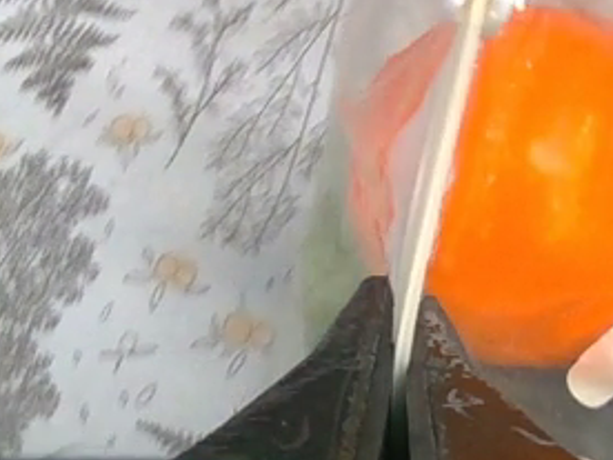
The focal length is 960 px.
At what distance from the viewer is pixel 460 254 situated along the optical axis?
176 mm

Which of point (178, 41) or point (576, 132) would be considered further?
point (178, 41)

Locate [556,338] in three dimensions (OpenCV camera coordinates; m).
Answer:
(0.049, 0.021, 0.184)

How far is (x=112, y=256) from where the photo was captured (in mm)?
380

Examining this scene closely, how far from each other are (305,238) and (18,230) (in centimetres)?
11.3

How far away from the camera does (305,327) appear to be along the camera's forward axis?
0.358 metres

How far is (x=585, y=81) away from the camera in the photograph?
0.179 metres

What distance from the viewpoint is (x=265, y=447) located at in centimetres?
8.8

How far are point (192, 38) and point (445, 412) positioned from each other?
324 millimetres

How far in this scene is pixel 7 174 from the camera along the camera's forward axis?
0.394 meters

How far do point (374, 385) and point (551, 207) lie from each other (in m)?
0.081

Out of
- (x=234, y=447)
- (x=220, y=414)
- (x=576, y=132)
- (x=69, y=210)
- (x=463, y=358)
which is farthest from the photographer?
(x=69, y=210)

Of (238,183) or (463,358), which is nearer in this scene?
(463,358)

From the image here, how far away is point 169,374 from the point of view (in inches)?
14.39

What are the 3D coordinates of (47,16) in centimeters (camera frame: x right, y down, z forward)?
(-10.7, -8.9, 41.0)

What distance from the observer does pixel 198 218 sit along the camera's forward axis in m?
0.379
